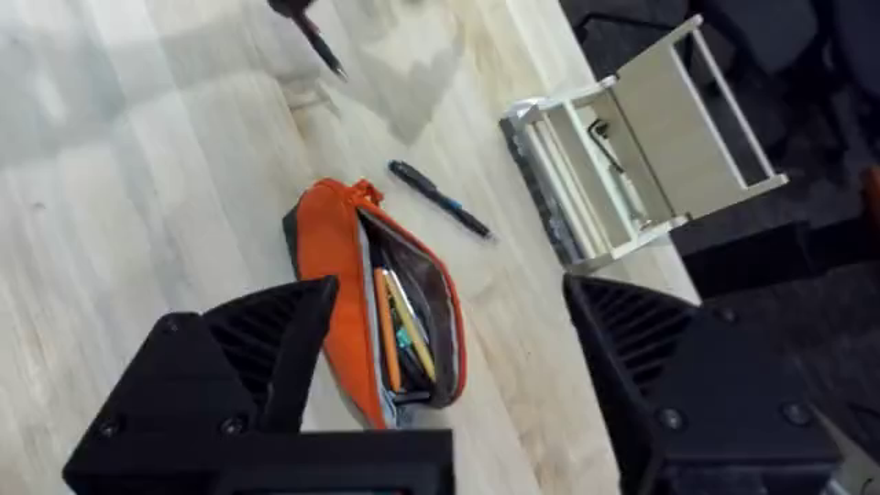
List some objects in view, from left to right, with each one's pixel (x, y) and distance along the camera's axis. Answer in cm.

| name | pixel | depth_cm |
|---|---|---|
| orange pencil case | [340, 230] | 40.9 |
| orange pencil | [388, 338] | 45.0 |
| black pen | [403, 171] | 52.4 |
| yellow pencil | [421, 349] | 46.0 |
| white desk organizer | [612, 165] | 58.6 |
| black office chair | [783, 43] | 166.6 |

